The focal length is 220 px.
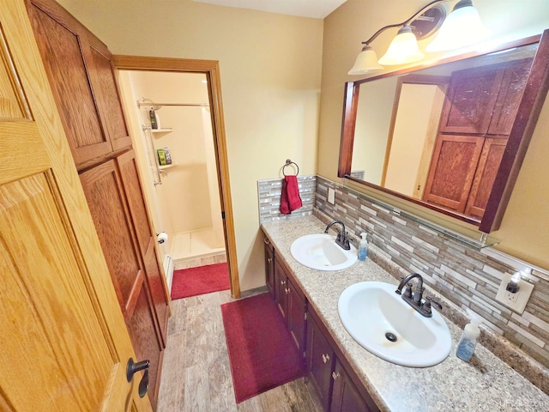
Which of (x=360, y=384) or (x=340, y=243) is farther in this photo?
(x=340, y=243)

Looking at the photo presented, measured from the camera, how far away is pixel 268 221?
6.83 feet

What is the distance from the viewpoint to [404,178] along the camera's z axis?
3.99 ft

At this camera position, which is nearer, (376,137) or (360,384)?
(360,384)

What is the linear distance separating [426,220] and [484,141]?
41cm

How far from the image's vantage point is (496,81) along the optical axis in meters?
0.80

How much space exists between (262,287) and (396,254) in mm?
1475

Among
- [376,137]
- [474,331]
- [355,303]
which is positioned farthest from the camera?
[376,137]

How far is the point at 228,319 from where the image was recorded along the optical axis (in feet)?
6.68

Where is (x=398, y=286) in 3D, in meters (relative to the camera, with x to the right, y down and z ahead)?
(0.63, 0.41, 1.14)

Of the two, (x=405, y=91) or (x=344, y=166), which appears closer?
(x=405, y=91)

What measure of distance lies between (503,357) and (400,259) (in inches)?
20.5

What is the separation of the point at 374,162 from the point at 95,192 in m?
1.50

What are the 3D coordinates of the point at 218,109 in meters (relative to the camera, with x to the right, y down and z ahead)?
(-0.41, -0.71, 1.65)

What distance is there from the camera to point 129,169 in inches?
56.5

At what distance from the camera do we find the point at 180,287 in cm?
246

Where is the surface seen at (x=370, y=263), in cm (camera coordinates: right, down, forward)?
(60, 36, 141)

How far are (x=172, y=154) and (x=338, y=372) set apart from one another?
322 cm

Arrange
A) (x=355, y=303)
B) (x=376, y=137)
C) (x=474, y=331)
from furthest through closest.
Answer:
(x=376, y=137) → (x=355, y=303) → (x=474, y=331)

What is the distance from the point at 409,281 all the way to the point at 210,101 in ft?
5.67

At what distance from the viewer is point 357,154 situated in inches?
62.7

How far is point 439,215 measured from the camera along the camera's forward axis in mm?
1039

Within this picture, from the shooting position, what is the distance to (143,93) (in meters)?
2.75
